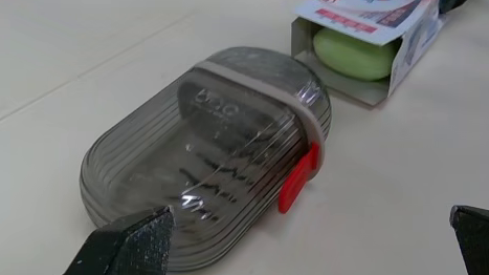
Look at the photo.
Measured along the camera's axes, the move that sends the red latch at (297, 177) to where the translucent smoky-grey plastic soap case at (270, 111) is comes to 0in to the left, 1in up and 0in forward.
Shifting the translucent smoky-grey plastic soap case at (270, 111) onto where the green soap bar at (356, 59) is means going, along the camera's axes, 2in to the right, 2in up and 3in forward.
